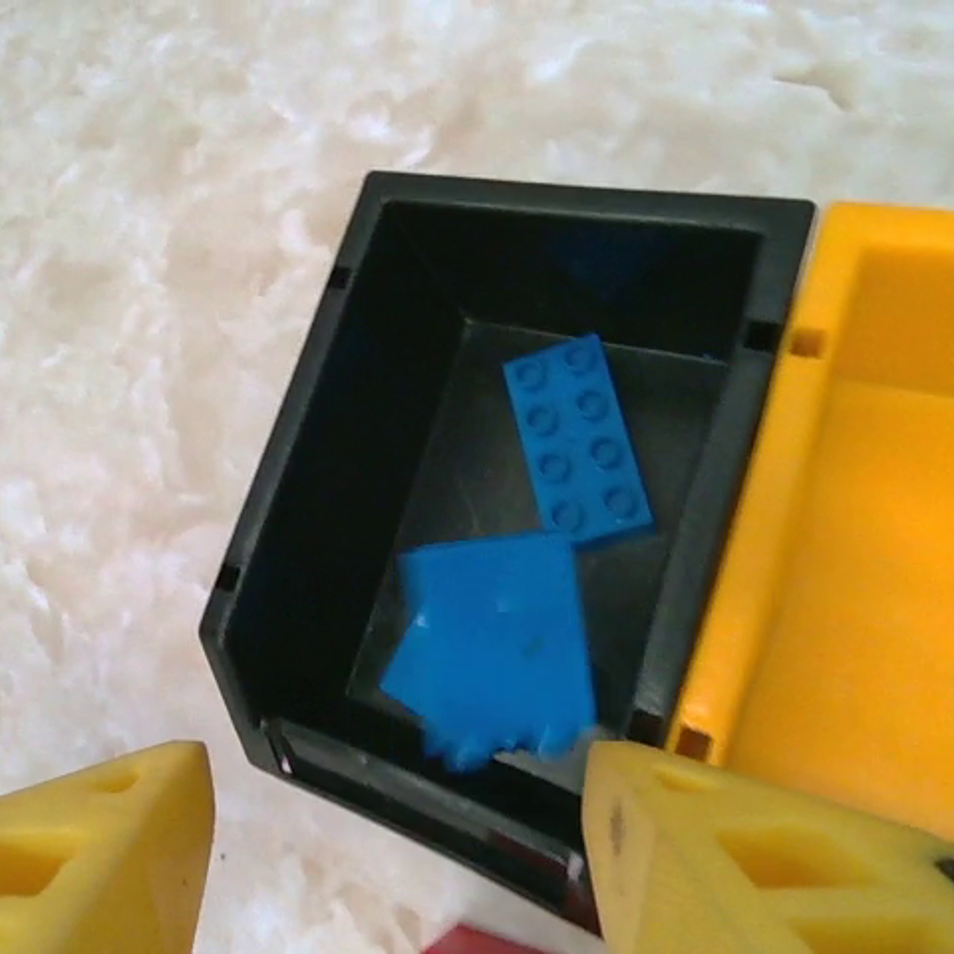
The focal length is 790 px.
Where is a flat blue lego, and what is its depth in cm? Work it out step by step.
Position in the image: (579, 436)
Endpoints: (550, 347), (602, 540)
Apparent span = √((602 - 550)² + (540 - 347)²) = 200 px
Actual span ≈ 6.3 cm
Distance from the camera = focal length · actual span / apparent span = 790 · 6.3 / 200 = 24.9 cm
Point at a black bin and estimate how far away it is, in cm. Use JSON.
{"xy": [279, 537], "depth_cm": 21.8}
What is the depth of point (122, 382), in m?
0.35
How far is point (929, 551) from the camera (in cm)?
21.3
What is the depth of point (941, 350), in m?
0.20
